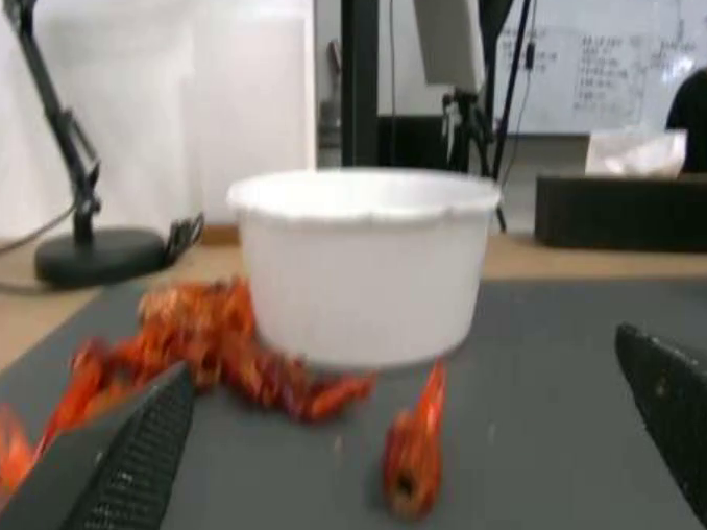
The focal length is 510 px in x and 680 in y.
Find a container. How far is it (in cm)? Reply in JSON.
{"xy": [361, 257], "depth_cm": 33.5}
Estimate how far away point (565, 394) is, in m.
0.343
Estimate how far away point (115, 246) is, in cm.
58.5
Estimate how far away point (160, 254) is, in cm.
60.9
